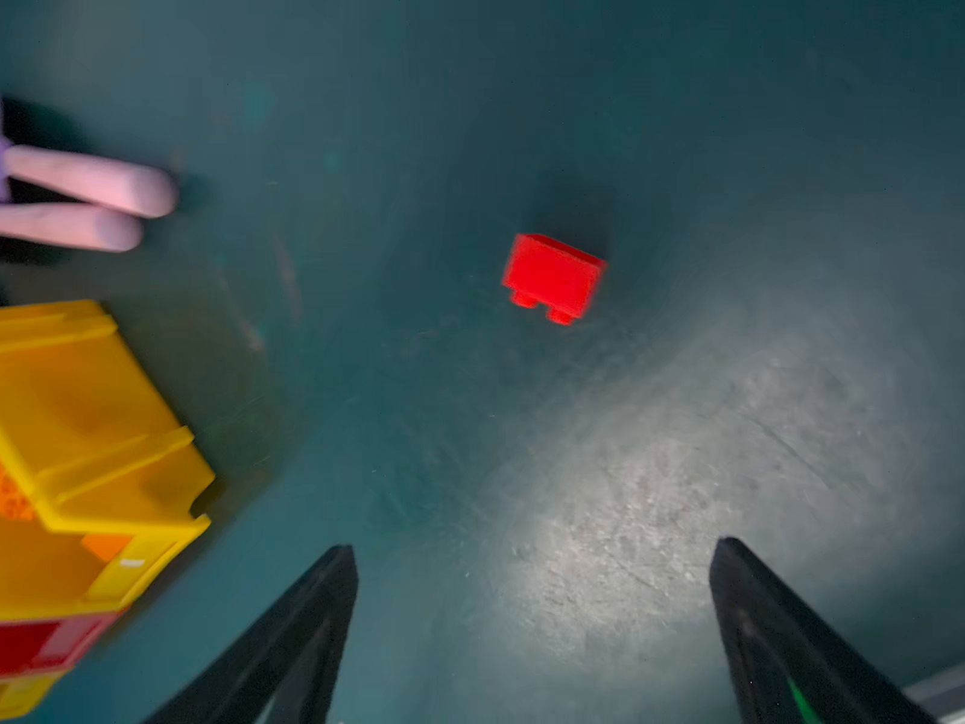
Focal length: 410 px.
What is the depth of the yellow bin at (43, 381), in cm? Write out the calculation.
True size: about 18.3 cm
Edge pixels: (61, 303), (81, 613)
Size in pixels = sqrt((81 - 61)^2 + (613 - 303)^2) = 311 px
Depth = focal length * true size / size in pixels = 410 * 18.3 / 311 = 24.1 cm
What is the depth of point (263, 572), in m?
0.27
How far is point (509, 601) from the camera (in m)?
0.22
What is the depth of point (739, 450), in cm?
17.0
